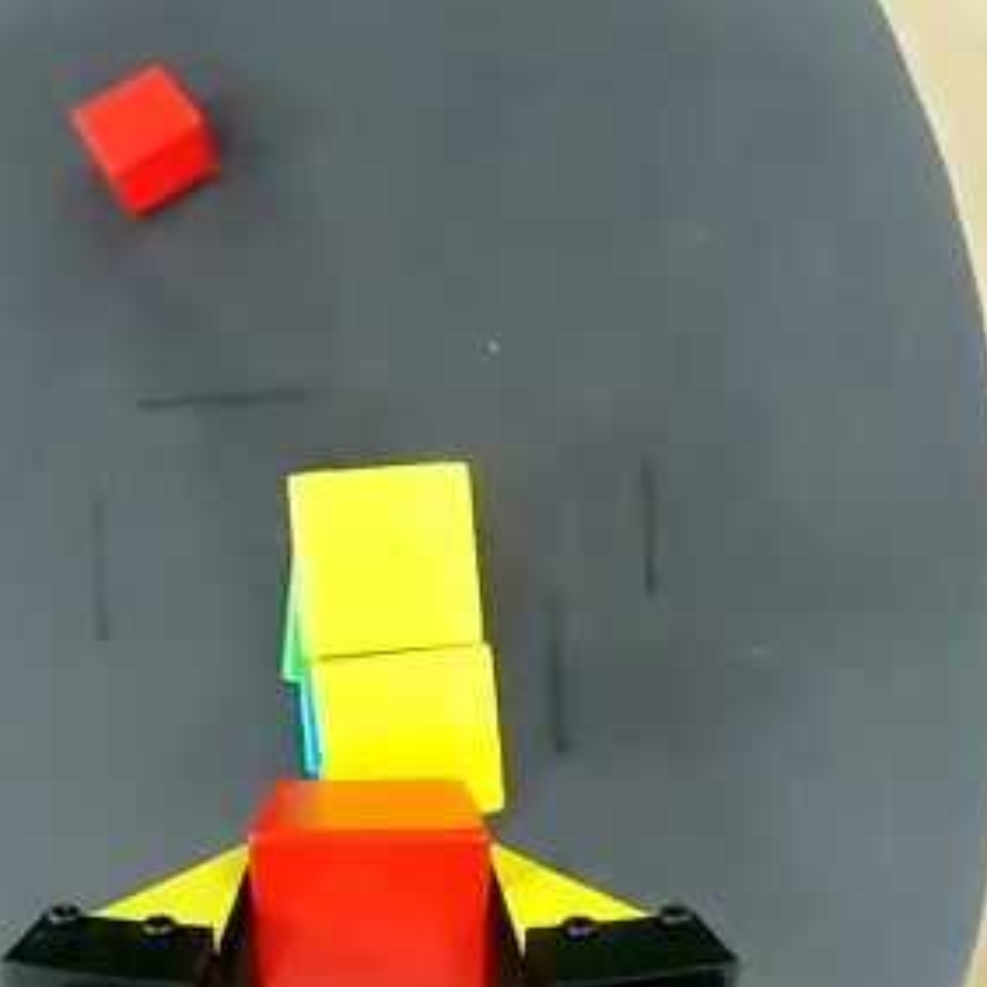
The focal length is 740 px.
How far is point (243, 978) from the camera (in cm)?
8.6
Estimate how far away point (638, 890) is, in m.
0.22
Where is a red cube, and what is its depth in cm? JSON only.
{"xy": [145, 131], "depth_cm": 17.4}
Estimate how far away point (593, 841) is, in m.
0.22
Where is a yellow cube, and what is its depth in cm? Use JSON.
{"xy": [379, 533], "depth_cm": 12.1}
